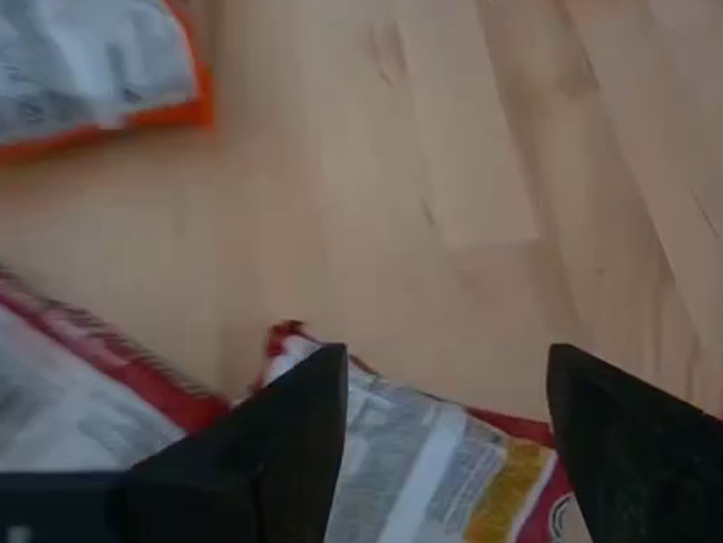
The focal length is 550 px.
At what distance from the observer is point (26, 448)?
0.17 m

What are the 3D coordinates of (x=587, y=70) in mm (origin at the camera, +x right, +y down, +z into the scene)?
(112, -100, 265)

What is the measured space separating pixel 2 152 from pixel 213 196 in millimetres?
80

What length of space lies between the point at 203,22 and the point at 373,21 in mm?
82

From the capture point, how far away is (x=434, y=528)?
0.500 ft

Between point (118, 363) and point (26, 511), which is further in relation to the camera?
point (118, 363)

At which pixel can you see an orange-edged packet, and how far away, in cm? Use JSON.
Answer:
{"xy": [48, 51], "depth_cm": 21.4}

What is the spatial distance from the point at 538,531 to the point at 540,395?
0.05 m

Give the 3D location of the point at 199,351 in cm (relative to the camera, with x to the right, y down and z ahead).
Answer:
(-5.8, 2.9, 20.5)

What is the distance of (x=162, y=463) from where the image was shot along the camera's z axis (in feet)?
0.21

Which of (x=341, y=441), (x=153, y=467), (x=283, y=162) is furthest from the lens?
(x=283, y=162)

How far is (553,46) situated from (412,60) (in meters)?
0.07

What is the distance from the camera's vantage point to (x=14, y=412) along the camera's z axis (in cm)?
17.5

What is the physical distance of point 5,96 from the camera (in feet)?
0.69

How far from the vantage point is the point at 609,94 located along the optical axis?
259 millimetres

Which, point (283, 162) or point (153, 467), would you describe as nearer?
point (153, 467)

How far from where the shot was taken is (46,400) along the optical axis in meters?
0.18

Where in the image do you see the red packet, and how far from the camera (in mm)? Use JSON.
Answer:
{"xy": [438, 479], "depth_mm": 157}

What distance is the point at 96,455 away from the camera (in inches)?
6.71
